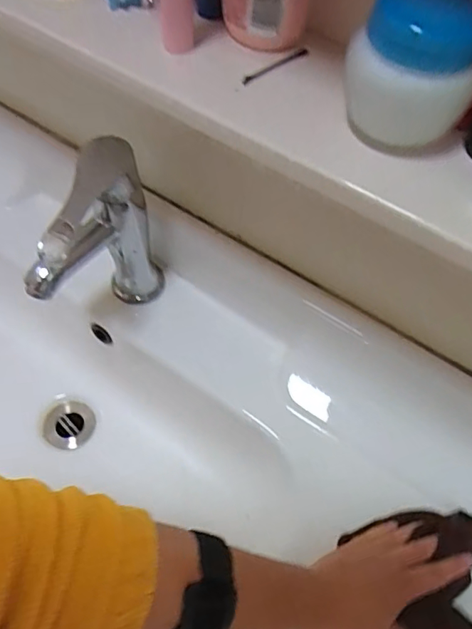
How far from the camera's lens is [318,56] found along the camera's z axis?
304 mm

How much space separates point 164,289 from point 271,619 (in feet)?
1.166

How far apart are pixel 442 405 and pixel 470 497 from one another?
0.087 m

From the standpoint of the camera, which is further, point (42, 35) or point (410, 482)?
point (410, 482)

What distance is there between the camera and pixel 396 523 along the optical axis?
0.438 metres

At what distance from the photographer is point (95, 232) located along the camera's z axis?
47.6 cm

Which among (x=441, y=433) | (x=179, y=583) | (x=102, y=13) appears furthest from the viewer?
(x=441, y=433)

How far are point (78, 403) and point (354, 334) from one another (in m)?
0.366

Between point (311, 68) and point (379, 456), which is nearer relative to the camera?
point (311, 68)

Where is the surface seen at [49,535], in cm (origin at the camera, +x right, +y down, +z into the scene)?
(-9.1, 10.8, 24.2)

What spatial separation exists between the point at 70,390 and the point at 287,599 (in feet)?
1.360

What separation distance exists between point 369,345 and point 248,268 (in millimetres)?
149

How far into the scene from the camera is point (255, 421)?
0.540 meters

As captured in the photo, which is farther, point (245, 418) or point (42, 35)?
point (245, 418)

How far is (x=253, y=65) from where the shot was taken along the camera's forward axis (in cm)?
28.4

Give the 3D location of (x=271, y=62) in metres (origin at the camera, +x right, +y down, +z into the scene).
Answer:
(0.020, -0.141, 0.291)

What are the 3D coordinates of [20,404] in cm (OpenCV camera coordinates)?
(-28.9, 12.1, 67.6)

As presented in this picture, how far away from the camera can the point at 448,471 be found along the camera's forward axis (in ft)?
1.540

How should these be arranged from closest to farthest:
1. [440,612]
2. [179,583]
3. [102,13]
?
[179,583], [102,13], [440,612]

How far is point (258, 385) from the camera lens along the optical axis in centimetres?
54.3

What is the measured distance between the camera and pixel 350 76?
24.7 centimetres

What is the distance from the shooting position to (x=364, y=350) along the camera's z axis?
510 millimetres

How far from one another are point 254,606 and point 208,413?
0.246 metres
